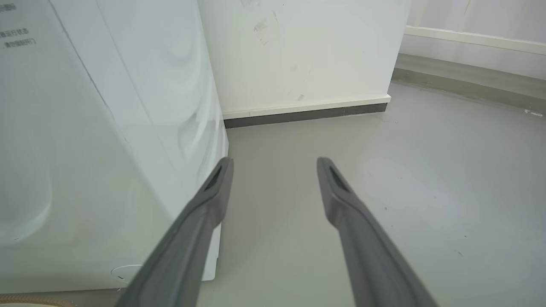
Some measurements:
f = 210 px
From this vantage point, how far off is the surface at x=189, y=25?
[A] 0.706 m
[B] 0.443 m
[B]
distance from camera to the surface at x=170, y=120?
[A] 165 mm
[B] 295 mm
[B]
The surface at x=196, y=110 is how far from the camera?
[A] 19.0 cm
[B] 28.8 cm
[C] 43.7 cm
[C]
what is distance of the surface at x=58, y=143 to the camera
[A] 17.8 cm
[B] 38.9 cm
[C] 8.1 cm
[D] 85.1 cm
[A]
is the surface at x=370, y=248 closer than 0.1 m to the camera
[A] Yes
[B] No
[A]
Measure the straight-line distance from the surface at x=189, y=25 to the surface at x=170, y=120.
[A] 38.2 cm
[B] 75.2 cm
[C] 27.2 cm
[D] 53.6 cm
[C]
